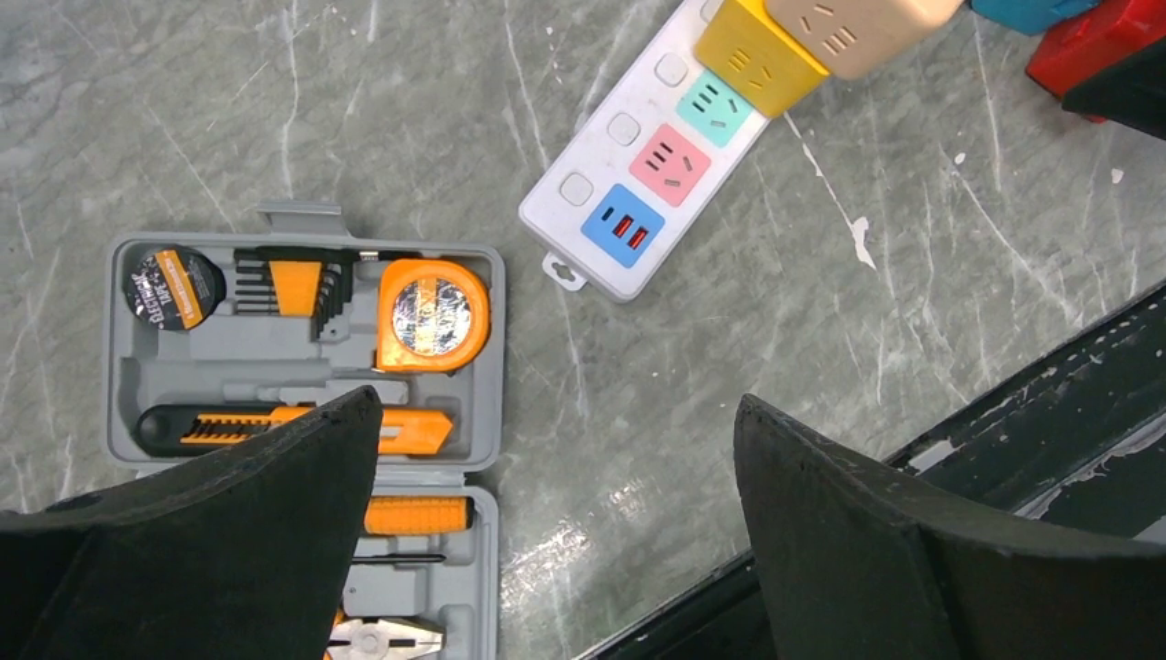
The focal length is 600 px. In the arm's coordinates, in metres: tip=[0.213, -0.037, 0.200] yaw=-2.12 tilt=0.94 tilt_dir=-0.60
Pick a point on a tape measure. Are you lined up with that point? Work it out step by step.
Tape measure: at (435, 301)
Going straight down, the gripper lands at: (545, 382)
Offset right in the image ≈ -0.058 m
Offset up in the image ≈ 0.042 m
Image right, in the arm's axes = (cos(yaw), sin(yaw)) = (cos(-2.12), sin(-2.12)) = (-0.522, -0.853)
Image up, in the arm's axes = (-sin(yaw), cos(yaw)) = (0.853, -0.522)
Move = offset right × image right + offset up × image up = -0.058 × (-0.522, -0.853) + 0.042 × (0.853, -0.522) = (0.066, 0.028) m
Goal = tip + move = (0.213, -0.037) + (0.066, 0.028) = (0.279, -0.009) m
Distance to move = √(0.066² + 0.028²) = 0.072 m
Lined up (within 0.02 m)? 0.072 ≥ 0.02, so no
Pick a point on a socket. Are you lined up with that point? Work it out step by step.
Socket: at (670, 165)
Going straight down, the gripper lands at: (545, 382)
Offset right in the image ≈ 0.064 m
Offset up in the image ≈ 0.117 m
Image right, in the arm's axes = (cos(yaw), sin(yaw)) = (cos(-2.12), sin(-2.12)) = (-0.522, -0.853)
Image up, in the arm's axes = (-sin(yaw), cos(yaw)) = (0.853, -0.522)
Move = offset right × image right + offset up × image up = 0.064 × (-0.522, -0.853) + 0.117 × (0.853, -0.522) = (0.066, -0.116) m
Goal = tip + move = (0.213, -0.037) + (0.066, -0.116) = (0.279, -0.153) m
Distance to move = √(0.066² + (-0.116)²) = 0.133 m
Lined up (within 0.02 m)? 0.133 ≥ 0.02, so no
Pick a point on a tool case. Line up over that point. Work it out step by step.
Tool case: at (224, 363)
Going straight down, the gripper lands at: (545, 382)
Offset right in the image ≈ -0.171 m
Offset up in the image ≈ 0.008 m
Image right, in the arm's axes = (cos(yaw), sin(yaw)) = (cos(-2.12), sin(-2.12)) = (-0.522, -0.853)
Image up, in the arm's axes = (-sin(yaw), cos(yaw)) = (0.853, -0.522)
Move = offset right × image right + offset up × image up = -0.171 × (-0.522, -0.853) + 0.008 × (0.853, -0.522) = (0.096, 0.142) m
Goal = tip + move = (0.213, -0.037) + (0.096, 0.142) = (0.309, 0.105) m
Distance to move = √(0.096² + 0.142²) = 0.171 m
Lined up to begin with (within 0.02 m)? 0.171 ≥ 0.02, so no
